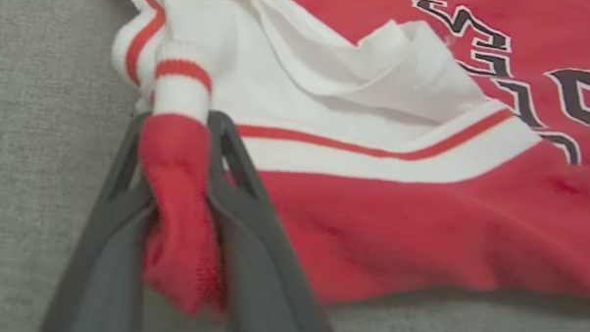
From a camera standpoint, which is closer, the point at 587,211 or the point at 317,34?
the point at 317,34

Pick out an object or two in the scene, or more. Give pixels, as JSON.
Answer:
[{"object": "red shirt", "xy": [458, 39]}]

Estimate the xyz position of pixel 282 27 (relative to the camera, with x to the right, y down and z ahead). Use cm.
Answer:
(-0.3, -4.3, 14.8)

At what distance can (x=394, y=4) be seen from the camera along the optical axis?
0.249 m

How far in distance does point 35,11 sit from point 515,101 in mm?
212

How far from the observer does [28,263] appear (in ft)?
0.417

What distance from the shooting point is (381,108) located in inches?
6.19

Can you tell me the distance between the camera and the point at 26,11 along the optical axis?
0.178m

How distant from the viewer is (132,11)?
0.198 meters

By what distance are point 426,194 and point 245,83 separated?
0.058m

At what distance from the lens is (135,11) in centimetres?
19.9

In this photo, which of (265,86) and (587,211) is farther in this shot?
(587,211)

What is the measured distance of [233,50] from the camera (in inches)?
5.39

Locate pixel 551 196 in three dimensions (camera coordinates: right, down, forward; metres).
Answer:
(0.082, 0.009, 0.176)

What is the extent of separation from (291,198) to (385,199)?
0.026m

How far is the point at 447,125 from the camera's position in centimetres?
16.1

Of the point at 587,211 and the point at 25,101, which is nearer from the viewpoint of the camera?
the point at 25,101

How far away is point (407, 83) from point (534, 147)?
47 mm
